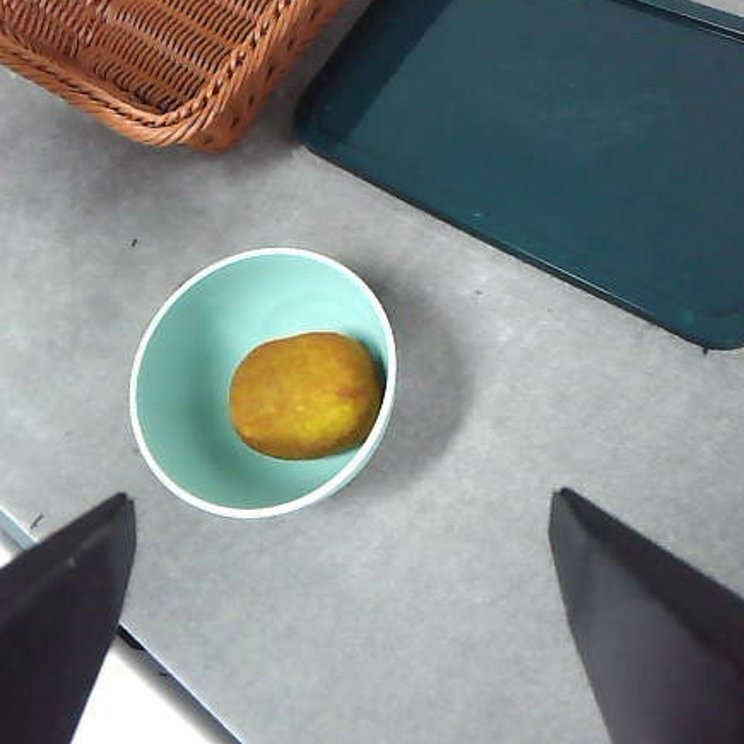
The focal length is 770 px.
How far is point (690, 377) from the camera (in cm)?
33.8
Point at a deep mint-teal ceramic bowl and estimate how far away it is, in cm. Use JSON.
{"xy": [183, 377], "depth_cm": 35.3}
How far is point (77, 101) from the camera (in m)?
0.405
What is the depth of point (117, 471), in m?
0.392
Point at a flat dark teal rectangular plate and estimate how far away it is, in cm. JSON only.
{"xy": [604, 147], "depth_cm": 38.3}
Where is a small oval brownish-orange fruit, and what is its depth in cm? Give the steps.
Position in the image: (305, 395)
Edge pixels: (307, 332), (307, 459)
Apparent size = 459 - 332 = 127 px
True size ≈ 5.6 cm
Distance = focal length * true size / apparent size = 770 * 5.6 / 127 = 34.0 cm
